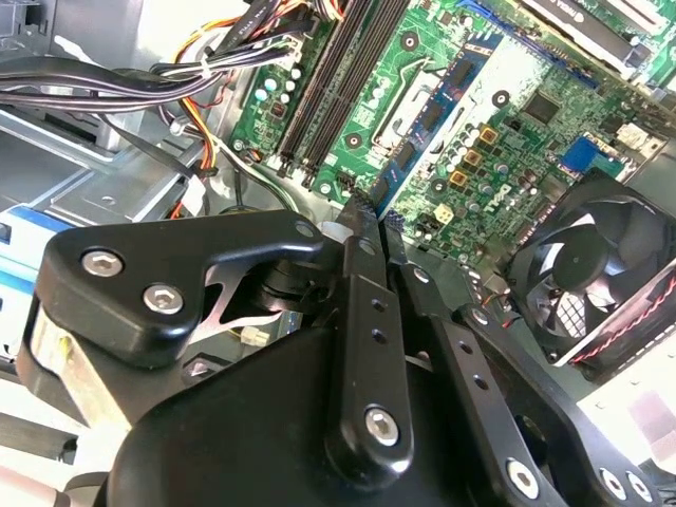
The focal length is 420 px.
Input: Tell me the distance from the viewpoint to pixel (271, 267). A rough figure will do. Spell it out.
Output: One hundred seven millimetres.
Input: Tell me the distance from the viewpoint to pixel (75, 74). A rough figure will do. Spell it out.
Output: One hundred eighty-nine millimetres.
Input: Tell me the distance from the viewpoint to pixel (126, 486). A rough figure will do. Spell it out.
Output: Fifty millimetres.
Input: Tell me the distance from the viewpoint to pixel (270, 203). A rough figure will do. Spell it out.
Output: Three hundred thirty-eight millimetres.
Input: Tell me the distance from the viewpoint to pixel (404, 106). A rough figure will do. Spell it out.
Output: Two hundred eighty-eight millimetres.
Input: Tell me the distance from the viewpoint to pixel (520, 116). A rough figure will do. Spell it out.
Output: Two hundred ninety-two millimetres.
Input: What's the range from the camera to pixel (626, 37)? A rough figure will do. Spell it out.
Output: Two hundred sixty millimetres.
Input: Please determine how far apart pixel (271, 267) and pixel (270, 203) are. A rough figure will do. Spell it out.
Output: Two hundred thirty-seven millimetres.
